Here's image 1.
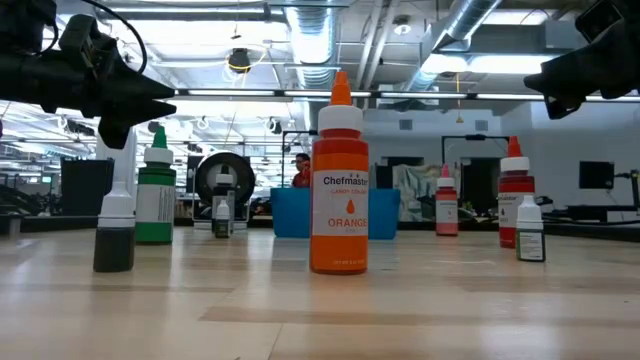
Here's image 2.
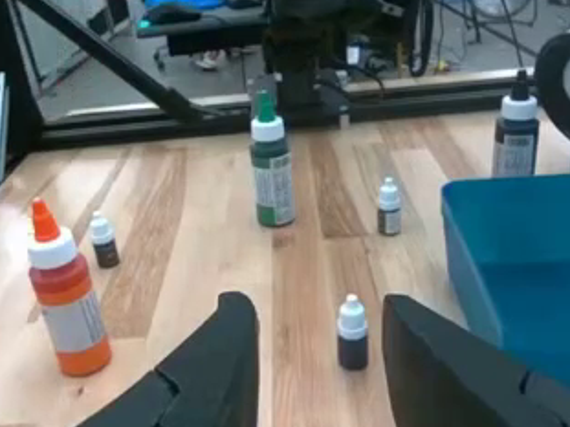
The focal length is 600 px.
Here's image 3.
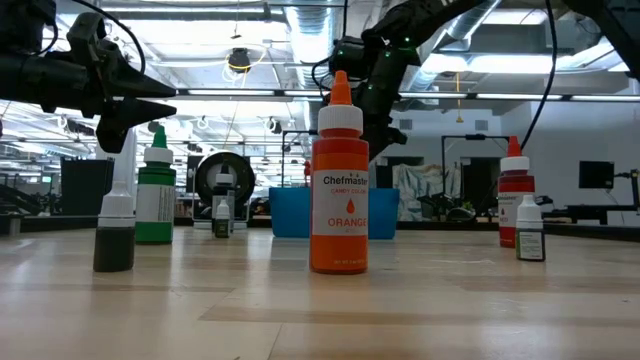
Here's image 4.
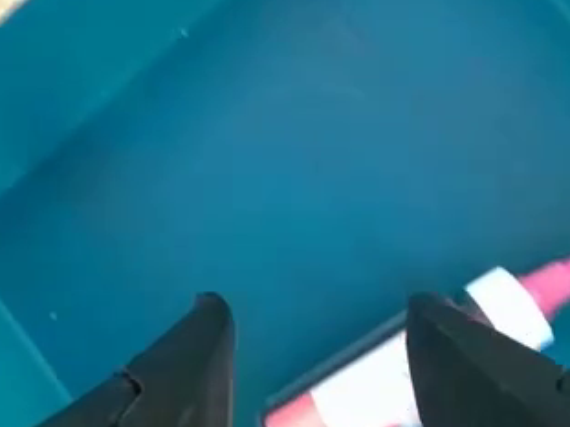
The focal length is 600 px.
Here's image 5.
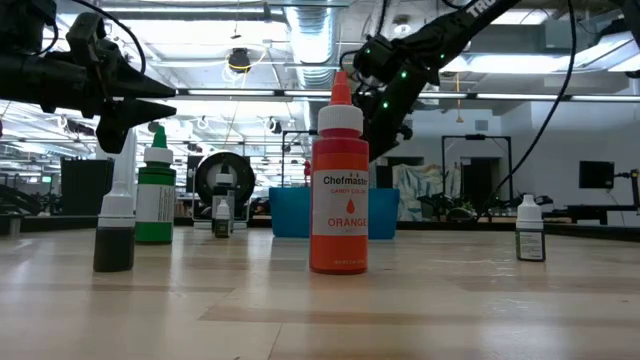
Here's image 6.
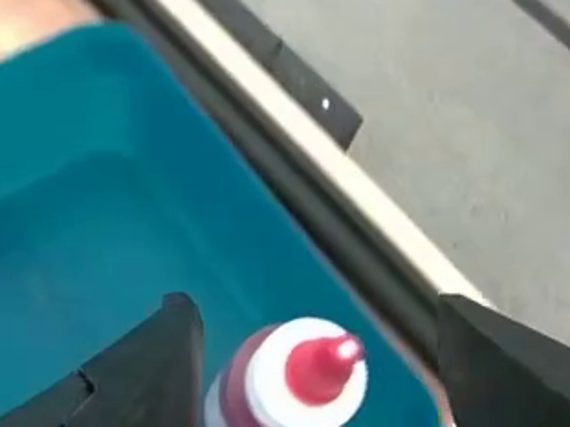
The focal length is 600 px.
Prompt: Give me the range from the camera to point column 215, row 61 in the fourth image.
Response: 0.228 metres

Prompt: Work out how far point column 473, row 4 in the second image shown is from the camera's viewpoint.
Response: 4.538 metres

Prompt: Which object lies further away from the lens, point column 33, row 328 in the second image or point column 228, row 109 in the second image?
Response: point column 228, row 109 in the second image

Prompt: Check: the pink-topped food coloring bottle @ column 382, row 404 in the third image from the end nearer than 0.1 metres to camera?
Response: no

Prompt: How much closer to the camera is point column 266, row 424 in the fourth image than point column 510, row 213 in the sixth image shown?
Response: 1.156 metres

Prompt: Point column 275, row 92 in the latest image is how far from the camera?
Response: 0.292 metres

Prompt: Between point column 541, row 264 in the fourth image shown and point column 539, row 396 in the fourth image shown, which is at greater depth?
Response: point column 541, row 264 in the fourth image shown

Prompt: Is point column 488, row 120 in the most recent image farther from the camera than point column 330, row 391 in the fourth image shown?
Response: yes

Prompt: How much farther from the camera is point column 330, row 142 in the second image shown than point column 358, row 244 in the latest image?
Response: 0.461 metres

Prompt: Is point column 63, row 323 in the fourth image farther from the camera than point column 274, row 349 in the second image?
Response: no

